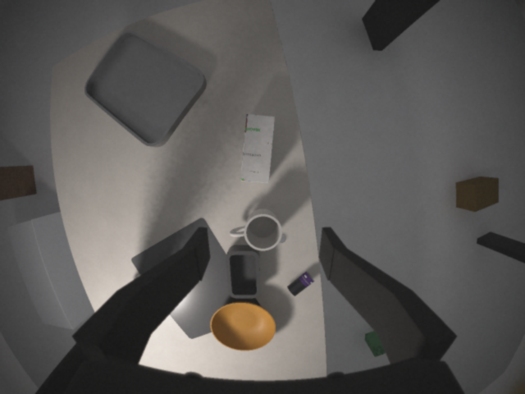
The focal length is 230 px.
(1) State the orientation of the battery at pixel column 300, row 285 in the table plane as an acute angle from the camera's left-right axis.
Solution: approximately 42°
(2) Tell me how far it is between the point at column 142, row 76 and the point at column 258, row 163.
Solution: approximately 38.2 centimetres
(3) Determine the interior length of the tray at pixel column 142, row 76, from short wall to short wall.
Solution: approximately 30.5 centimetres
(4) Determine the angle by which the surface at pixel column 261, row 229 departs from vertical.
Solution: approximately 90°
